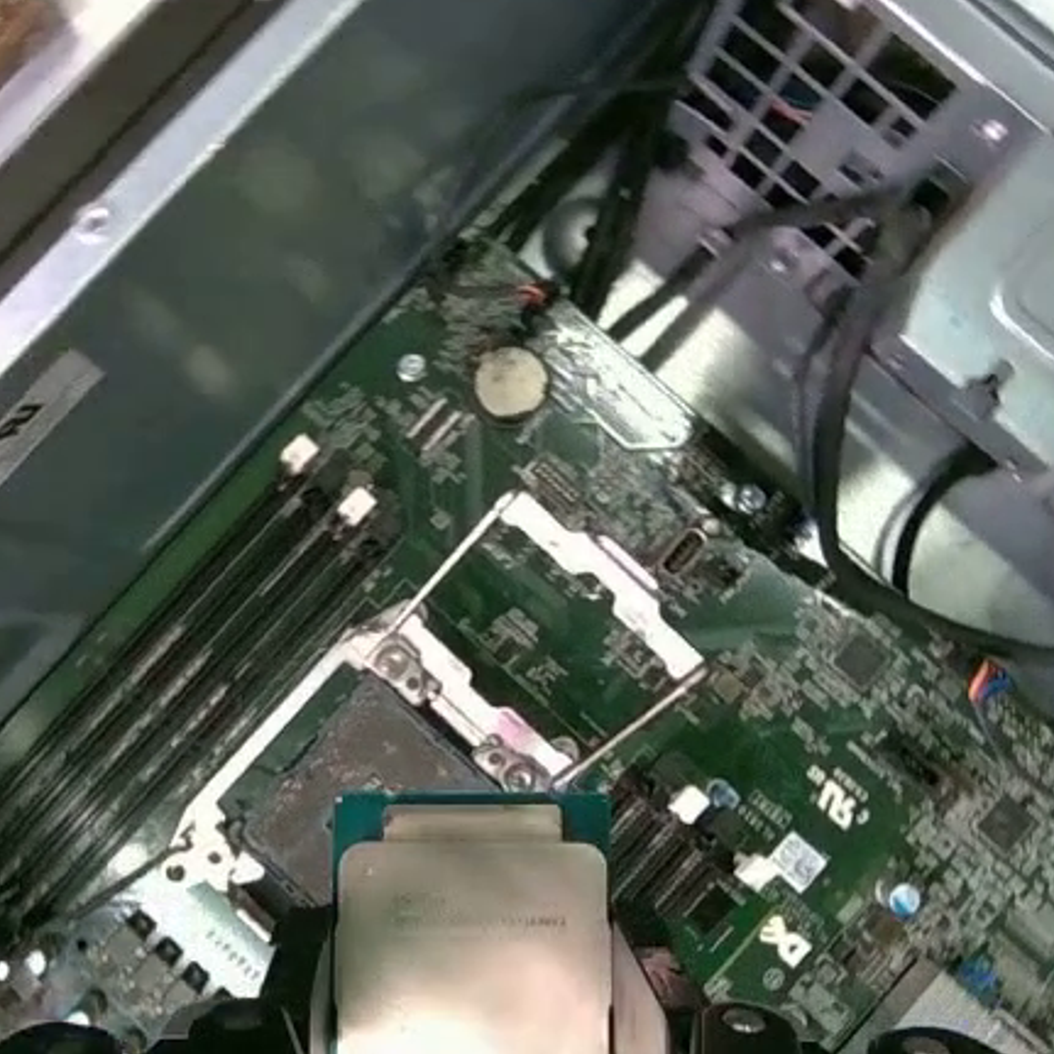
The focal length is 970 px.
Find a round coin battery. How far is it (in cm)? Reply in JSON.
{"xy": [509, 382], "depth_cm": 26.7}
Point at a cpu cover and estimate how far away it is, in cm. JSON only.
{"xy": [607, 575], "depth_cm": 26.8}
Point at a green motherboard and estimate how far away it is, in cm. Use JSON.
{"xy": [862, 698], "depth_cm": 26.5}
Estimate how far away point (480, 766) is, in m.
0.26
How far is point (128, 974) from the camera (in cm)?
25.8
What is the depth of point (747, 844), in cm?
26.1
